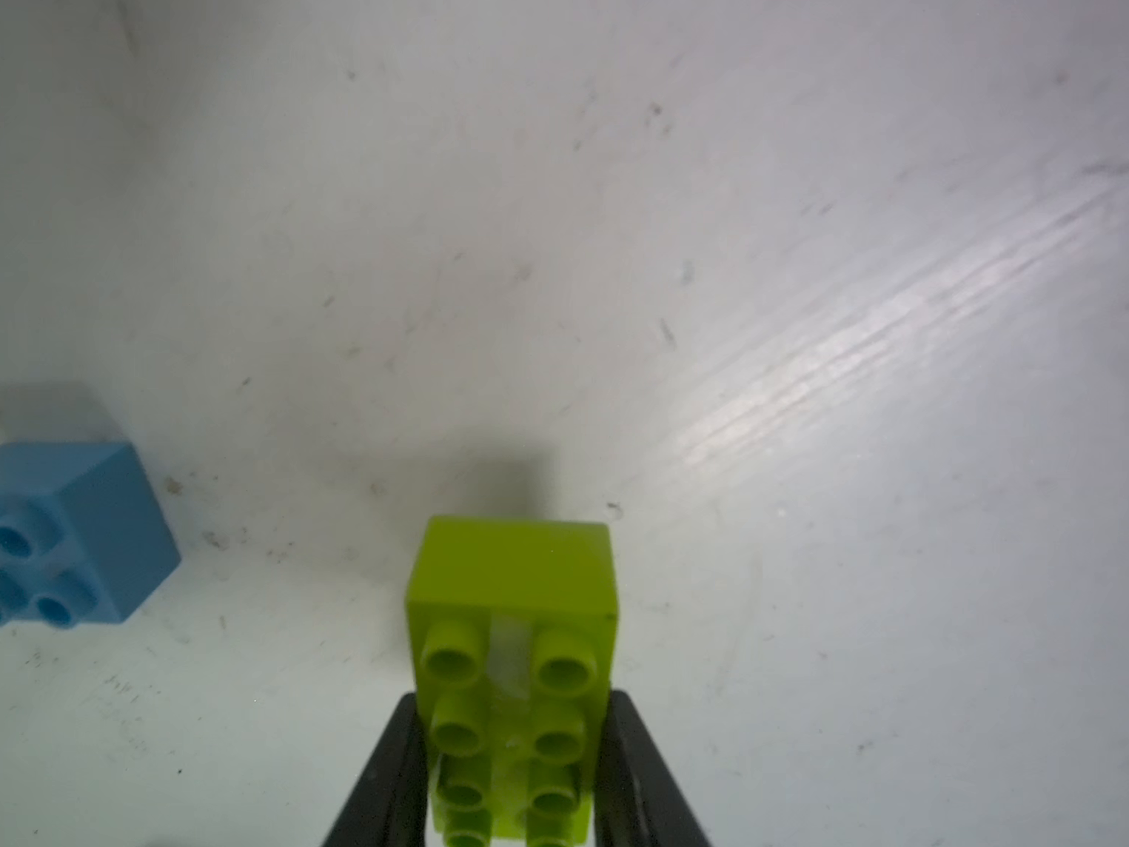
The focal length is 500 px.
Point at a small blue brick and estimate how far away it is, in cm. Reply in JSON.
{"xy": [44, 517], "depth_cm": 9.4}
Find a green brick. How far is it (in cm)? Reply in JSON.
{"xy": [513, 603], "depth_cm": 7.0}
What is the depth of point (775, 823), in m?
0.14
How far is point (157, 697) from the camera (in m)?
0.15
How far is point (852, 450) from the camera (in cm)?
9.2
